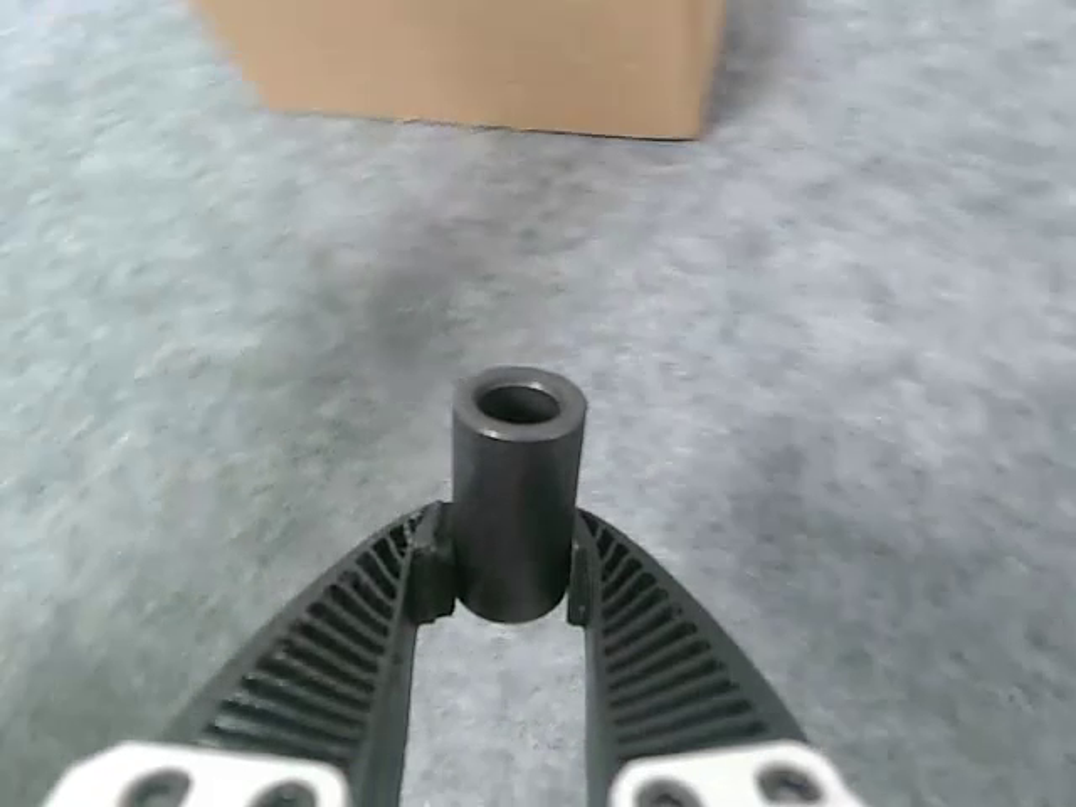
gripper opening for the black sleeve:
0.8 inches
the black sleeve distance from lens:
4.4 inches
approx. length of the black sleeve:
1.7 inches
